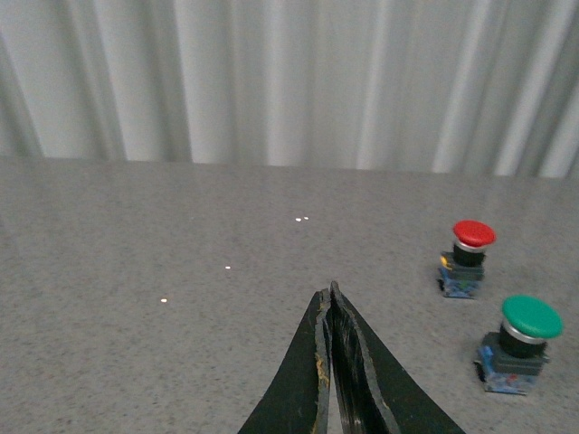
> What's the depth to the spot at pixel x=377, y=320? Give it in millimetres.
About 343 mm.
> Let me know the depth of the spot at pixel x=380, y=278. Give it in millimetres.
About 398 mm.
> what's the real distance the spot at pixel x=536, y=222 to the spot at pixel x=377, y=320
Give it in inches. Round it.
About 13 in.
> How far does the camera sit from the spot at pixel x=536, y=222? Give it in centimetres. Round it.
About 51 cm.
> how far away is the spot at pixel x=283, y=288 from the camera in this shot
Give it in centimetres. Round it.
About 38 cm.
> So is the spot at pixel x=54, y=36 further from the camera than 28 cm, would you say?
Yep.
